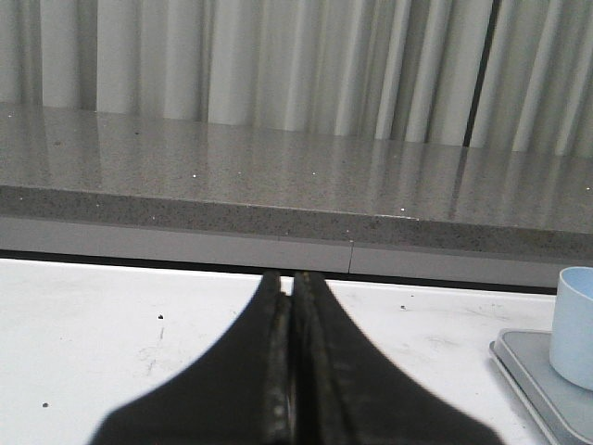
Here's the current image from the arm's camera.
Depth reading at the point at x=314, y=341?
about 8.6 cm
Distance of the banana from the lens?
I don't see any banana in this image.
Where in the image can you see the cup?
x=575, y=327
